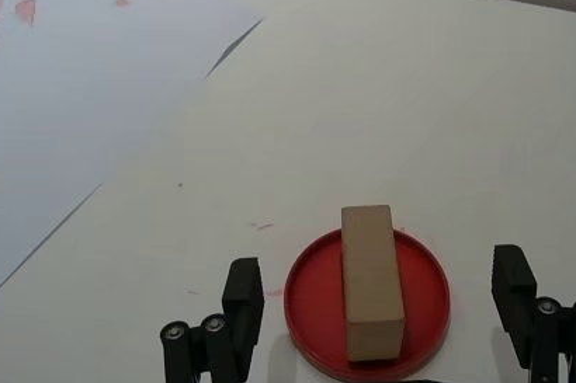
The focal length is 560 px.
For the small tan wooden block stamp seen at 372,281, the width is 1.9 centimetres.
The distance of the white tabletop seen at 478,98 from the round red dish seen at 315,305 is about 15.5 centimetres.
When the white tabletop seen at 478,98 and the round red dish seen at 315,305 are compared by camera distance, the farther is the white tabletop.
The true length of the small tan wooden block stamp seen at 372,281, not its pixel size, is 5.6 centimetres.
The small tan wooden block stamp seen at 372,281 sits 19.1 centimetres from the camera.
